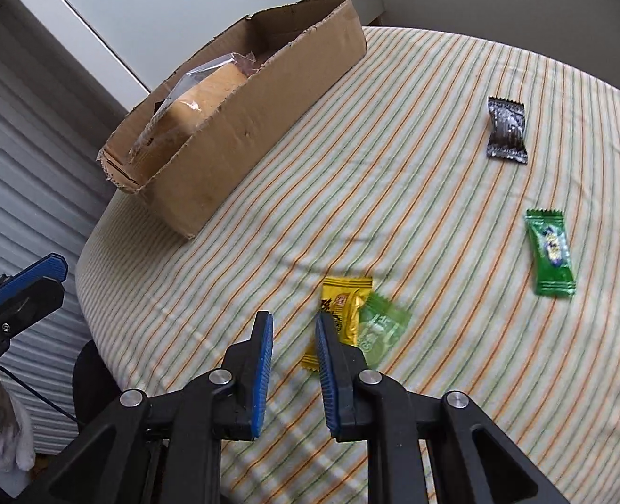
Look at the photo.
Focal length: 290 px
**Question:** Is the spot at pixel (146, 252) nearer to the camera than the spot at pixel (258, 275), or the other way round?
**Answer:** The spot at pixel (258, 275)

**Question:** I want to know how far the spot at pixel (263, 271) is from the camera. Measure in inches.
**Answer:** About 6.5 inches

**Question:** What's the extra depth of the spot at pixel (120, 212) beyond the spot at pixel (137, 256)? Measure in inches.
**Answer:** About 2.0 inches

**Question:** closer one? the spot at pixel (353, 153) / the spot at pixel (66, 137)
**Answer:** The spot at pixel (353, 153)

